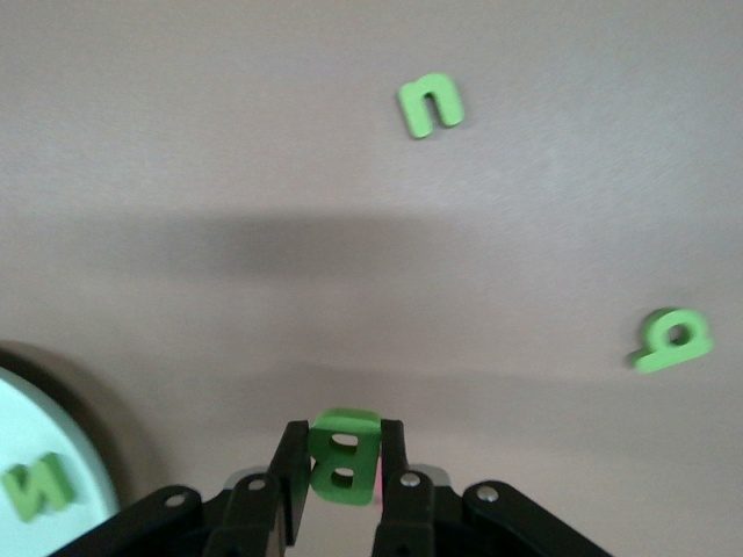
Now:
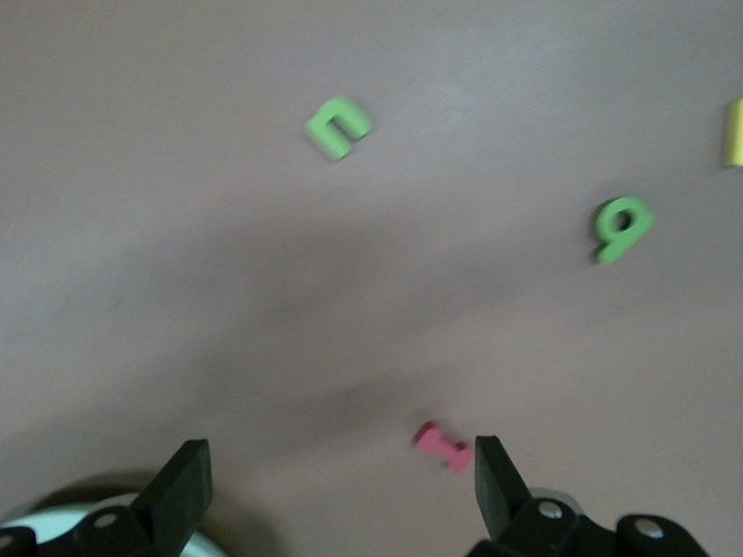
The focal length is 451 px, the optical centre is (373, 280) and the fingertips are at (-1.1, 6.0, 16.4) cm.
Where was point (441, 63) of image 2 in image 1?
[567, 88]
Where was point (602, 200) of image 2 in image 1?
[666, 304]
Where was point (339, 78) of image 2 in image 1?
[454, 57]
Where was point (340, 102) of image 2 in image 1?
[442, 80]
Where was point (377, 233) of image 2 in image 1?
[419, 231]
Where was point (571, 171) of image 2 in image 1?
[648, 260]
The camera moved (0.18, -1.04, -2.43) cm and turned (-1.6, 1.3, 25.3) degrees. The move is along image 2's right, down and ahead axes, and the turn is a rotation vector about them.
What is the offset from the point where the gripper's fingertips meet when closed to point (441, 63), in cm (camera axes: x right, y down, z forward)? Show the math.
In image 1: (567, 88)
Lens distortion: small
Without the rotation = (567, 88) rotated by (1.6, -1.3, -25.3) degrees = (454, 12)
Parallax in y = 12 - 63 = -51 px
Pixels from centre = 12 - 280 = -268 px
Depth = (focal length * move down - pixels from centre * move ahead) / parallax = (451 * (-1.04) - (-268) * (-2.43)) / (-51) = (-469.04 - 651.24) / (-51) = -1120.28 / (-51) = 22.0 cm
Right of the camera = (x - centre x) * depth / focal length = (441 - 373) * 22.0 / 451 = 3.3 cm
Down from the camera = (y - centre y) * depth / focal length = (63 - 280) * 22.0 / 451 = -10.6 cm
Offset = (right, down, depth) - fingertips = (3.3, -10.6, 22.0) - (-1.1, 6.0, 16.4) = (4.4, -16.6, 5.6) cm
Is that point where the fingertips would close? no
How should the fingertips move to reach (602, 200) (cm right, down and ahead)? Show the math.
In image 1: (666, 304)
Lens distortion: small
Without the rotation = (666, 304) rotated by (1.6, -1.3, -25.3) degrees = (632, 168)
Parallax in y = 168 - 200 = -32 px
Pixels from centre = 168 - 280 = -112 px
Depth = (focal length * move down - pixels from centre * move ahead) / parallax = (451 * (-1.04) - (-112) * (-2.43)) / (-32) = (-469.04 - 272.16) / (-32) = -741.2 / (-32) = 23.2 cm
Right of the camera = (x - centre x) * depth / focal length = (602 - 373) * 23.2 / 451 = 11.8 cm
Down from the camera = (y - centre y) * depth / focal length = (200 - 280) * 23.2 / 451 = -4.1 cm
Offset = (right, down, depth) - fingertips = (11.8, -4.1, 23.2) - (-1.1, 6.0, 16.4) = (12.9, -10.1, 6.8) cm
Is that point where the fingertips would close? no
